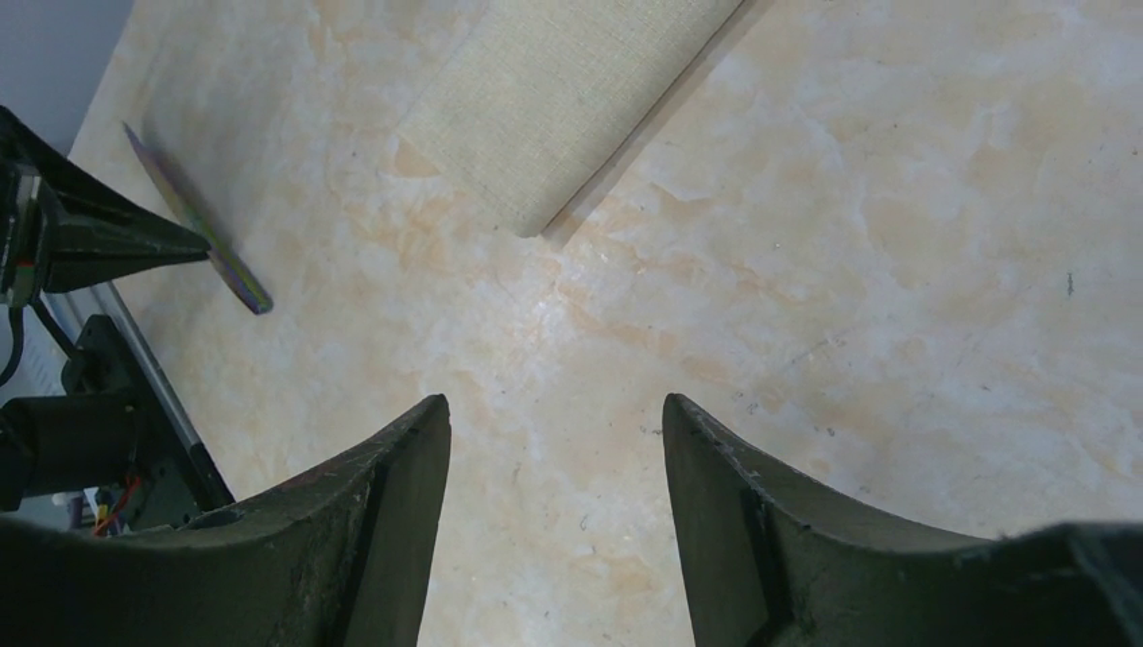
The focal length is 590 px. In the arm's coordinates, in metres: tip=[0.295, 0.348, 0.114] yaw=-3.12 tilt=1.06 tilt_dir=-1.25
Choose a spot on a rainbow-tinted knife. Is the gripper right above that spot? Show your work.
Rainbow-tinted knife: at (236, 275)
Where the gripper would land: (670, 404)
Offset right in the picture ≈ -0.280 m
Offset up in the picture ≈ 0.076 m
Picture right, in the arm's axes = (cos(yaw), sin(yaw)) = (cos(-3.12), sin(-3.12)) = (-1.000, -0.022)
Picture up, in the arm's axes = (-sin(yaw), cos(yaw)) = (0.022, -1.000)
Move = offset right × picture right + offset up × picture up = -0.280 × (-1.000, -0.022) + 0.076 × (0.022, -1.000) = (0.282, -0.070) m
Target = tip + move = (0.295, 0.348) + (0.282, -0.070) = (0.577, 0.278) m
Length of the move = √(0.282² + (-0.070)²) = 0.291 m
Lined up (within 0.02 m)? 0.291 ≥ 0.02, so no
